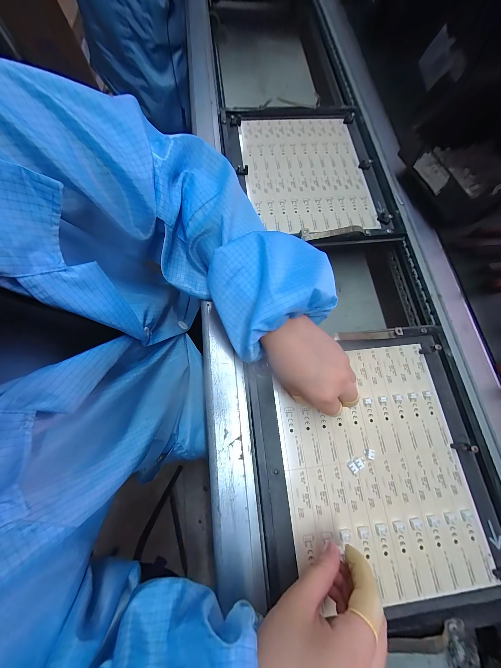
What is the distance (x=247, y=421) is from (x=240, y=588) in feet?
0.48

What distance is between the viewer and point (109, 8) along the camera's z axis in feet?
1.79

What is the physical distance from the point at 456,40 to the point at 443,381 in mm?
598

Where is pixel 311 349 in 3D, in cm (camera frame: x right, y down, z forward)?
(5.8, 1.4, 20.8)

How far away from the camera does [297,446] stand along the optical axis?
10.26 inches

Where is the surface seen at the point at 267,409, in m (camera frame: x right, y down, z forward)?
(0.022, 0.094, 0.273)

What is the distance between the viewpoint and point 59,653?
0.559 feet

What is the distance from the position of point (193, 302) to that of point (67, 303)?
28.3 centimetres

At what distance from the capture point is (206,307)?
294 millimetres

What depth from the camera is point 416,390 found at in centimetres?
28.3

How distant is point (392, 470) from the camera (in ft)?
0.84

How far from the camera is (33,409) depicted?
160 mm

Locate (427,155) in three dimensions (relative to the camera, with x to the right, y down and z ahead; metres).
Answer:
(0.258, -0.260, 0.317)

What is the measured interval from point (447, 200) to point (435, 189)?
0.079ft

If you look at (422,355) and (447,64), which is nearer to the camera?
(422,355)

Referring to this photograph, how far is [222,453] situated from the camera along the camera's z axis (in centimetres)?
24.5

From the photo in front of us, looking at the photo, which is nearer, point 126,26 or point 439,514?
point 439,514

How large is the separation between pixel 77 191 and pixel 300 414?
0.31m

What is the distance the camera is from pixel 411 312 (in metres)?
0.35

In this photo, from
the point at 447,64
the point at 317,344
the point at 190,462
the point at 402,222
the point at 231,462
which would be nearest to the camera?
the point at 317,344

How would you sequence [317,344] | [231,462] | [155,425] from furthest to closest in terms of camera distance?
[155,425] > [231,462] > [317,344]

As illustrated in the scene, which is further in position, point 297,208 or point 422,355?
point 297,208

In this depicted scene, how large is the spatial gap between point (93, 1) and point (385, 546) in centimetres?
122.7
